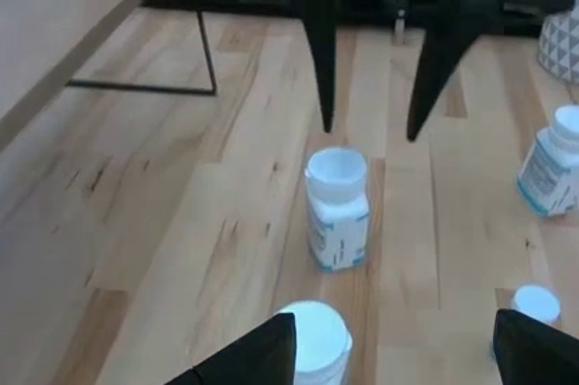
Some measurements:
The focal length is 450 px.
<question>what correction lines the end effector up with the white bottle @ <563, 157>? horizontal and vertical</question>
<answer>right 15.6 cm, then up 0.7 cm</answer>
<question>How far should you strafe to line up with the small white-capped medicine bottle @ <323, 333>?</question>
<answer>left 2.5 cm</answer>
<question>Given the gripper's current pointing direction, how far ahead of the fingertips is the small white-capped medicine bottle @ <323, 333>?</question>
<answer>9.3 cm</answer>
<question>Would the white bottle @ <563, 157> remain out ahead of the end effector after it moves 10 cm forward? Yes or no?</question>
<answer>yes</answer>
